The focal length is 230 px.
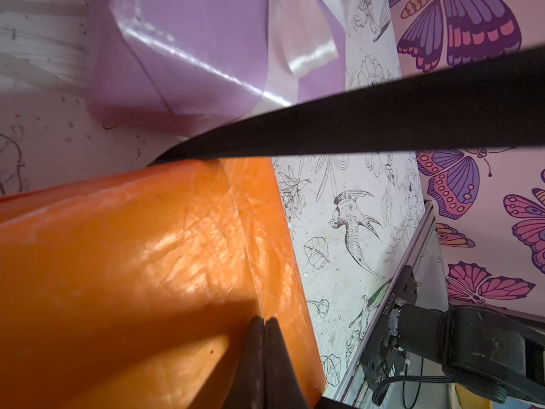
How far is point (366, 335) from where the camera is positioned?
32.4 centimetres

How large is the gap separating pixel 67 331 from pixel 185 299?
0.030m

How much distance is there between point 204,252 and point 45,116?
107 millimetres

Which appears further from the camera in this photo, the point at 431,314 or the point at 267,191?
the point at 431,314

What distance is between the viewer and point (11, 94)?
0.100 metres

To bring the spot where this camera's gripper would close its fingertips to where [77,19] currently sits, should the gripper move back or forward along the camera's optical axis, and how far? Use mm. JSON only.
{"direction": "forward", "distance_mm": 20}

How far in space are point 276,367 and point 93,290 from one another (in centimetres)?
5.5

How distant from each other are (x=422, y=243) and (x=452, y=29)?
0.375 meters

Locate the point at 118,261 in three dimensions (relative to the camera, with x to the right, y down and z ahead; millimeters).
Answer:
(-45, 16, 65)

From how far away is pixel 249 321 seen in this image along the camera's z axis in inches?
3.62

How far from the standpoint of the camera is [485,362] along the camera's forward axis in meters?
0.267

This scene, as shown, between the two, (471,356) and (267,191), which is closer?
(267,191)

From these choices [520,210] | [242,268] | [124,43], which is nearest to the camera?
[124,43]

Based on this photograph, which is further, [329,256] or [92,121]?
[329,256]

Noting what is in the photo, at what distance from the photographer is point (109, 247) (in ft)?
0.210

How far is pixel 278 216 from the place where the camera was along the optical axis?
0.107 meters

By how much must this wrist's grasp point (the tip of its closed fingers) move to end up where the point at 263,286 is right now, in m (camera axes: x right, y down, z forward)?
(-0.001, -0.017, 0.002)

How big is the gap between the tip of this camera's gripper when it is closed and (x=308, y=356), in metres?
0.033

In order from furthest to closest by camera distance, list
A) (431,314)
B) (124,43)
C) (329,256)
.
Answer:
(431,314) → (329,256) → (124,43)

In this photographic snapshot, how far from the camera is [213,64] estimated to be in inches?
3.25

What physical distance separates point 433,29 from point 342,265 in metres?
0.445

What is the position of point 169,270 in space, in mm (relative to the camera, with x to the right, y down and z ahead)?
(-34, 20, 74)

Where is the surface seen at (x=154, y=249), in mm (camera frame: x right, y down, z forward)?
(-38, 13, 71)

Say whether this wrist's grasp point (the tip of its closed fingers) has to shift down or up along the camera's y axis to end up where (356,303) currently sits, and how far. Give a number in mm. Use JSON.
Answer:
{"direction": "down", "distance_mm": 73}

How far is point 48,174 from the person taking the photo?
0.108m

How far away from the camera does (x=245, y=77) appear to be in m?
0.092

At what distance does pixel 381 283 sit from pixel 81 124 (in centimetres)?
39.5
